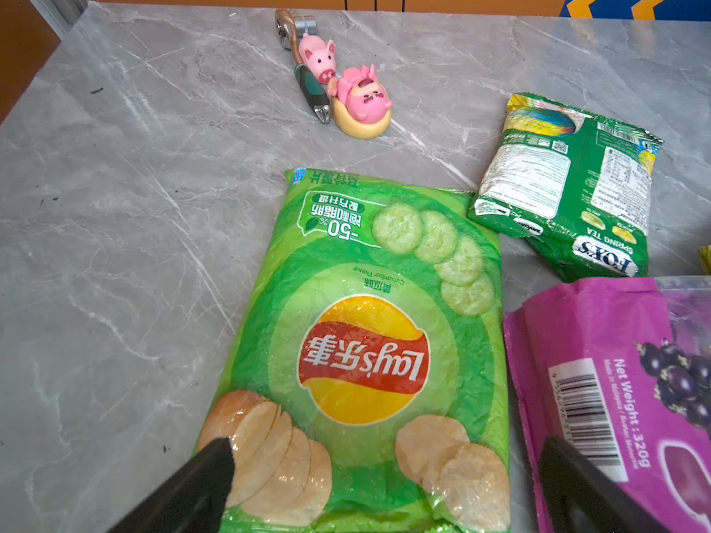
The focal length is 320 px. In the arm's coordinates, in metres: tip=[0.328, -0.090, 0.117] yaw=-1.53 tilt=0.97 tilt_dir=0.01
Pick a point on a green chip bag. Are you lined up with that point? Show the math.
Green chip bag: at (359, 410)
Spot straight below the gripper: (378, 460)
Gap right in the image: about -0.011 m
Gap up in the image: about 0.024 m
Image right, in the arm's axes = (cos(yaw), sin(yaw)) = (cos(-1.53), sin(-1.53)) = (0.041, -0.999)
Image up, in the arm's axes = (-sin(yaw), cos(yaw)) = (0.999, 0.041)
Move = gap right * image right + gap up * image up = -0.011 * (0.041, -0.999) + 0.024 * (0.999, 0.041) = (0.024, 0.012) m
New position = tip + move = (0.328, -0.090) + (0.024, 0.012) = (0.352, -0.078) m
Distance to move = sqrt(0.024^2 + 0.012^2) = 0.027 m
Lined up (within 0.02 m)? 0.027 >= 0.02, so no
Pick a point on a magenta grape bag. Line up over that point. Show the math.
Magenta grape bag: at (709, 368)
Spot straight below the gripper: (378, 460)
Gap right in the image: about 0.158 m
Gap up in the image: about 0.035 m
Image right, in the arm's axes = (cos(yaw), sin(yaw)) = (cos(-1.53), sin(-1.53)) = (0.041, -0.999)
Image up, in the arm's axes = (-sin(yaw), cos(yaw)) = (0.999, 0.041)
Move = gap right * image right + gap up * image up = 0.158 * (0.041, -0.999) + 0.035 * (0.999, 0.041) = (0.041, -0.156) m
New position = tip + move = (0.328, -0.090) + (0.041, -0.156) = (0.369, -0.246) m
Distance to move = sqrt(0.041^2 + (-0.156)^2) = 0.161 m
Already lined up (within 0.02 m)? 0.161 >= 0.02, so no
